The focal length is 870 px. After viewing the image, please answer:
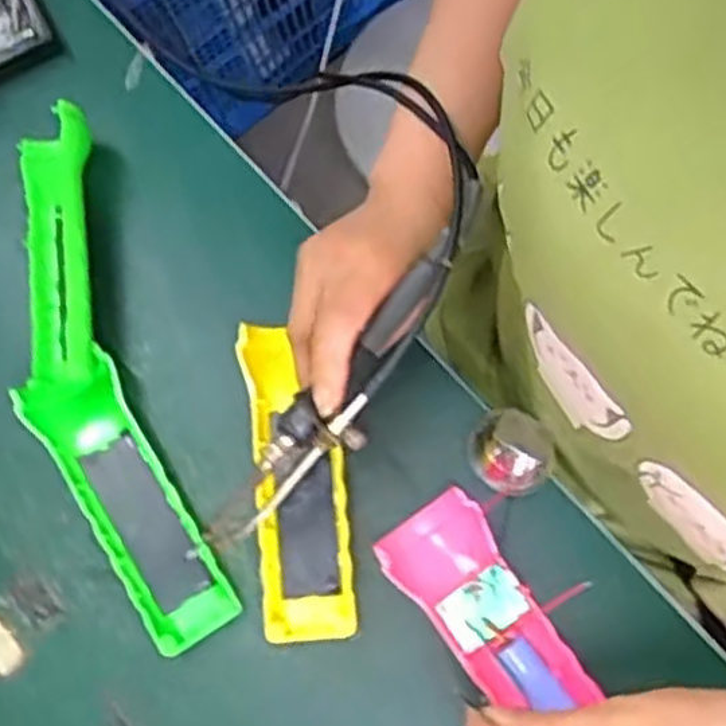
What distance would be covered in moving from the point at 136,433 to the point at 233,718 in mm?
146

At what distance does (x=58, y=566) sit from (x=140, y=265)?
168mm

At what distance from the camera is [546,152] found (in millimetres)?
292

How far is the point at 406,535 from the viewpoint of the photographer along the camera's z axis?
1.417 ft

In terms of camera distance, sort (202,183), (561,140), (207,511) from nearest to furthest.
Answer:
(561,140) < (207,511) < (202,183)

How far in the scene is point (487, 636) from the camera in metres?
0.400

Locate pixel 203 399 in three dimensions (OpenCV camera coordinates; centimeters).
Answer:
(-8.4, 2.0, 46.2)

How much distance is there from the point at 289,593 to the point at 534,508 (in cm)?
12.6

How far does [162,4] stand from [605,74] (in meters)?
0.868

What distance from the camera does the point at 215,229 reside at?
1.640ft

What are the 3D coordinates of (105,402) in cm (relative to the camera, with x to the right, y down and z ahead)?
(-13.5, 2.1, 45.9)

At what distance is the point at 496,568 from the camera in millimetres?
403

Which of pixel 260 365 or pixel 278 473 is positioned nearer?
pixel 278 473

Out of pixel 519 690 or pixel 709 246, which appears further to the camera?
pixel 519 690

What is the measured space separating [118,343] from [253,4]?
2.556 feet

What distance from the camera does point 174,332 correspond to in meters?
0.478

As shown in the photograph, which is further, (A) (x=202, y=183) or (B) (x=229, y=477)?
(A) (x=202, y=183)

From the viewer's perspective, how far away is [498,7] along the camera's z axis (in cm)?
42.4

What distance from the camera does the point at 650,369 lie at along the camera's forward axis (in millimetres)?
287

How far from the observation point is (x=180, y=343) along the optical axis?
0.475 meters

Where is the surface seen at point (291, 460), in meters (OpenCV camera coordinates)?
(-0.032, 0.043, 0.389)

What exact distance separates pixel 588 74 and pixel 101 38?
1.154 ft

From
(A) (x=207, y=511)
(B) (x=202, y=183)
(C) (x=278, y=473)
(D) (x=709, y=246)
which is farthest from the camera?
(B) (x=202, y=183)
